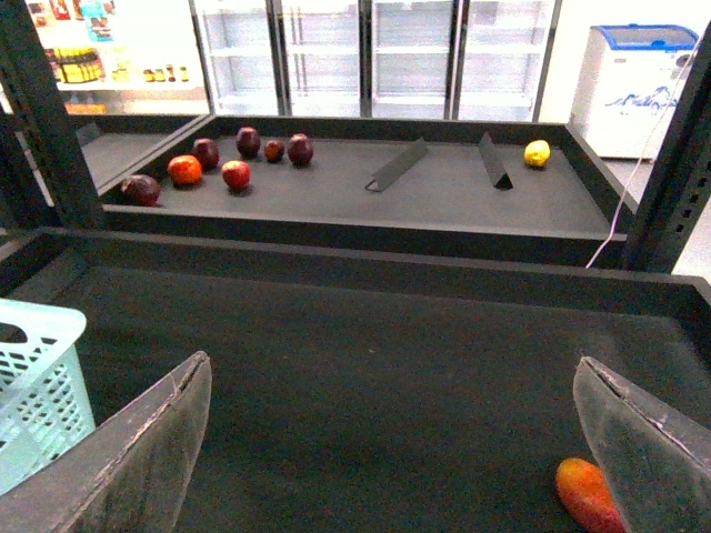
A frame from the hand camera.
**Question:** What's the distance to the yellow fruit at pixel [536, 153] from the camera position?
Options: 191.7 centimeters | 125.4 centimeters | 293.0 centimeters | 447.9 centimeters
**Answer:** 125.4 centimeters

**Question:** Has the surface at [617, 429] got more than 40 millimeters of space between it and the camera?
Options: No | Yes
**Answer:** Yes

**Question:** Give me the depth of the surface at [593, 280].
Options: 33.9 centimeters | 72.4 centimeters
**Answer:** 72.4 centimeters

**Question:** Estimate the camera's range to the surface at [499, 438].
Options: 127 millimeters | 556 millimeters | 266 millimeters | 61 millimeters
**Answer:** 556 millimeters

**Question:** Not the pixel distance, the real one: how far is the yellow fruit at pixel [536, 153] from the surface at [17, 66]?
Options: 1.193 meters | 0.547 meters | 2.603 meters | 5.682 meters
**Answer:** 1.193 meters

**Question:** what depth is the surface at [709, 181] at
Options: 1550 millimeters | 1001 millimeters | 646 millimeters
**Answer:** 646 millimeters

